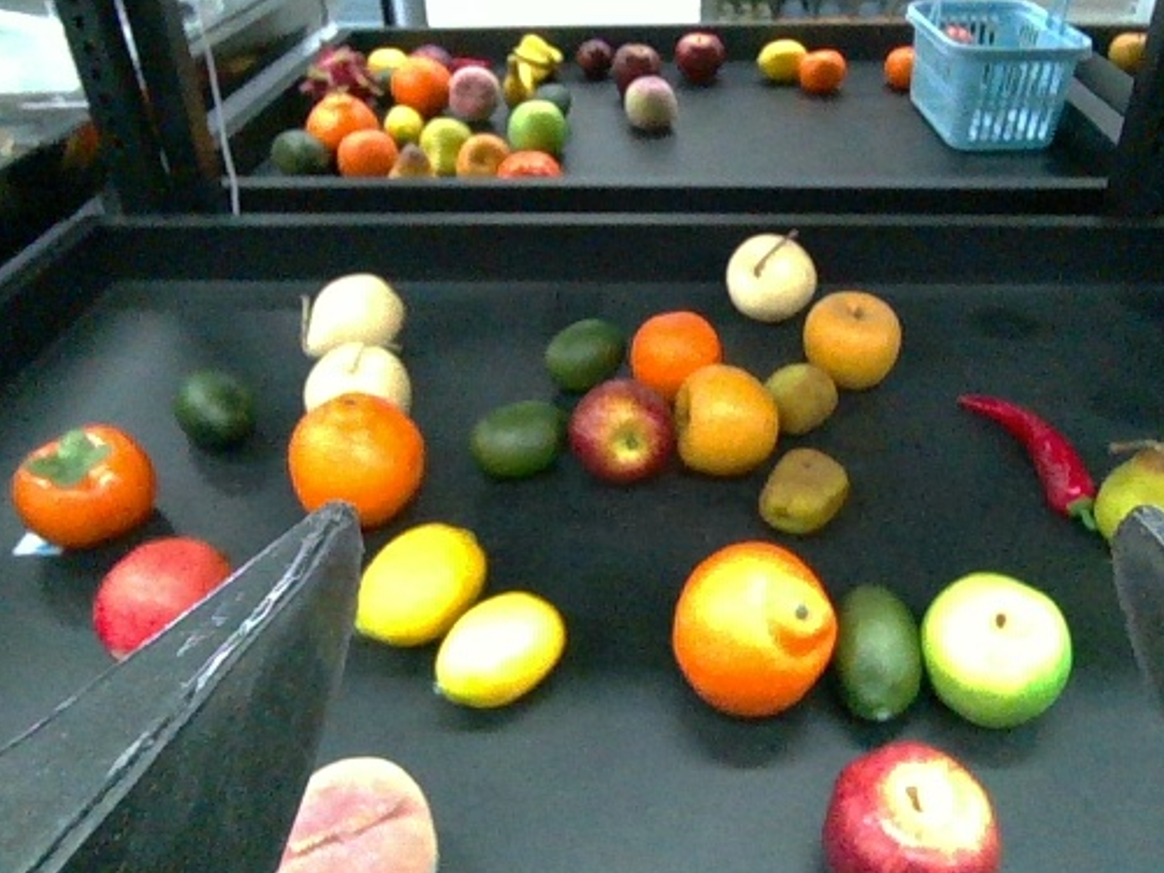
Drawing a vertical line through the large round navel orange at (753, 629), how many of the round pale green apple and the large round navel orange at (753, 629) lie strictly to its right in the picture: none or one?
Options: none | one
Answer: one
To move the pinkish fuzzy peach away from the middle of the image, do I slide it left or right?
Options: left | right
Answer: left
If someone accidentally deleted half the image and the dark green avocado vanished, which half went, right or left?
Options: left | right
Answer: right
